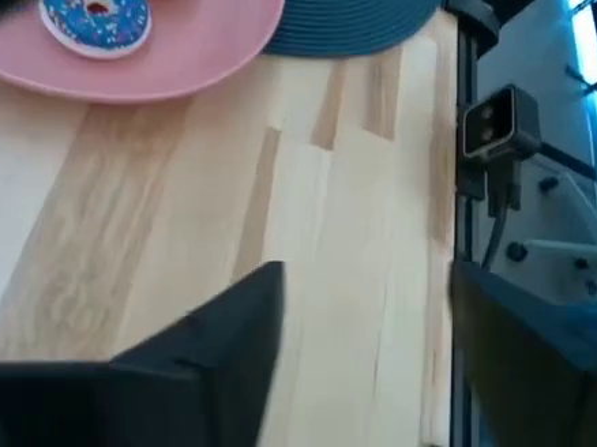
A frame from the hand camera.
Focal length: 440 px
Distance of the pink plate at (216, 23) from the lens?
25.4 cm.
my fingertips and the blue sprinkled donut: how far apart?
20.1 cm.
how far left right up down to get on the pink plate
Left by 7.7 cm, up by 6.8 cm.
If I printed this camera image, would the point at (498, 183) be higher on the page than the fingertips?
Yes.
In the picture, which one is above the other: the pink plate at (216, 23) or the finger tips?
The pink plate at (216, 23).
